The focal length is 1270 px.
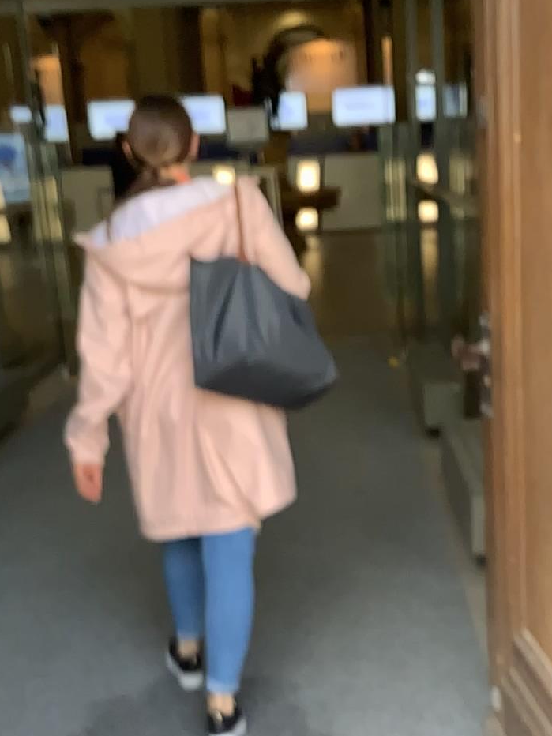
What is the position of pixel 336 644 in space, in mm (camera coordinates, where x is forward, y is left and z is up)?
(3809, -181, -839)

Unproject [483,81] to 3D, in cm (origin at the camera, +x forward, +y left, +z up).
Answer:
(253, -40, 55)

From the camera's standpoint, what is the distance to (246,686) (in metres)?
3.54

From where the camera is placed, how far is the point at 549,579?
2.28m

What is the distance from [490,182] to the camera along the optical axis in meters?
2.54

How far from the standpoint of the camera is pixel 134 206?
3.11m

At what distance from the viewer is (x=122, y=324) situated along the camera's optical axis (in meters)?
3.05

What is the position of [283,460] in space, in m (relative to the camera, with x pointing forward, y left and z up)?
(3.07, -0.02, -0.22)

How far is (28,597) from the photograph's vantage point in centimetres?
443

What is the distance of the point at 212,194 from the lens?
10.1 feet

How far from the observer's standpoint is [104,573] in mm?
4619

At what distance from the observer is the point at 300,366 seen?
290 cm
